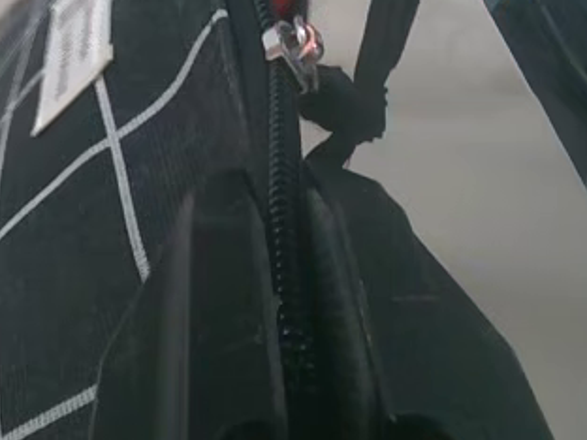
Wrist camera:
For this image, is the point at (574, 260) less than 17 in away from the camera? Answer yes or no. yes
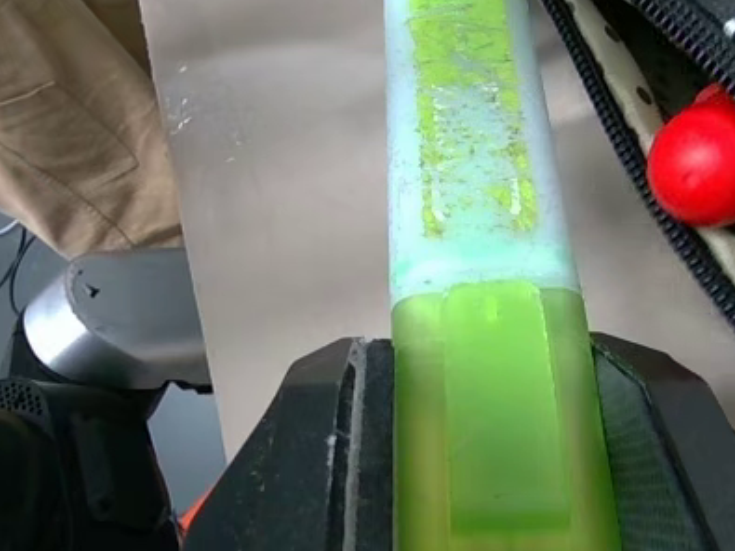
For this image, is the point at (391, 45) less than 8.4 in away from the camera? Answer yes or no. yes
